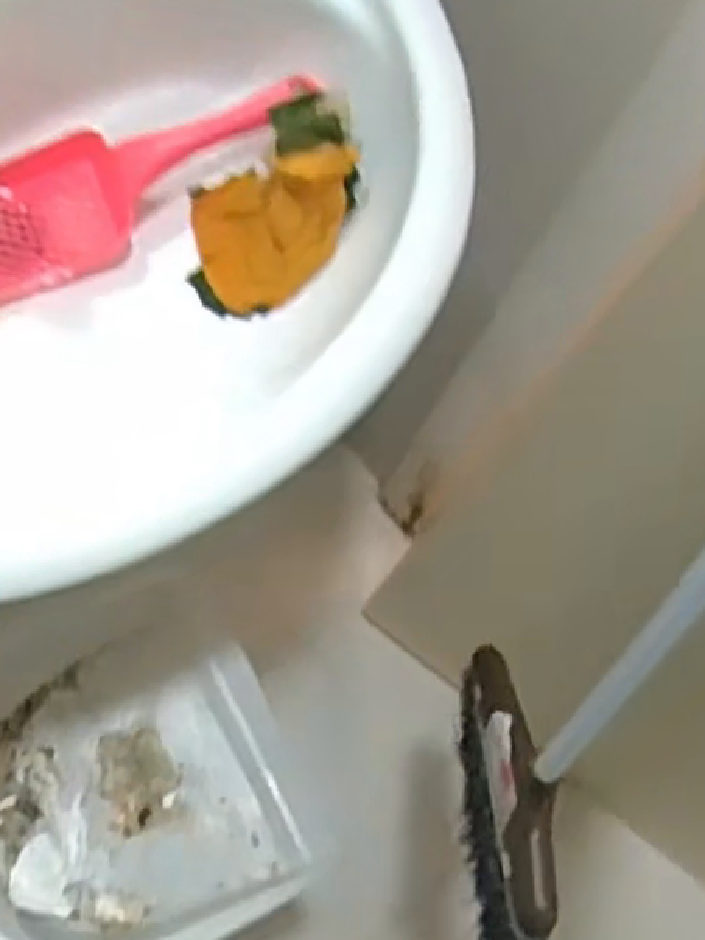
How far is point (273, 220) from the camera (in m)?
0.648
